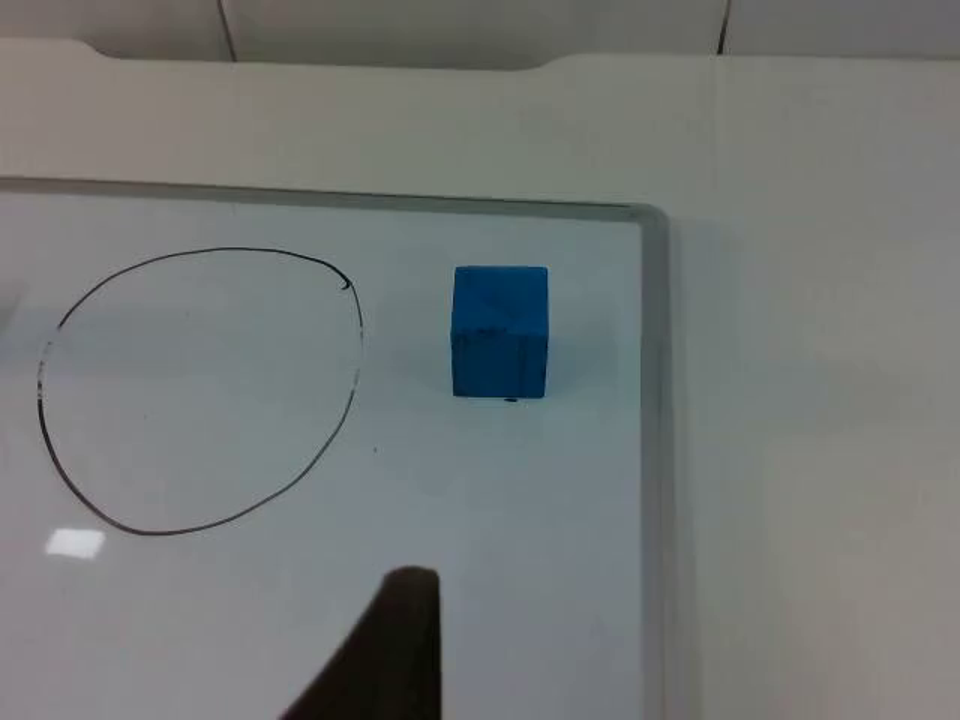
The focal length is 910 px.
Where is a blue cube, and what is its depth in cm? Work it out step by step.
Location: (500, 333)
Edges: (499, 266), (499, 398)
Size in the image = 398 − 266 = 132 px
Physical size ≈ 7.0 cm
Distance = focal length × physical size ÷ size in the image = 910 × 7.0 ÷ 132 = 48.3 cm
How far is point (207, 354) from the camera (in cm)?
52.2
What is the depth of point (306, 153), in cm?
65.3
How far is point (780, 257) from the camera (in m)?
0.56
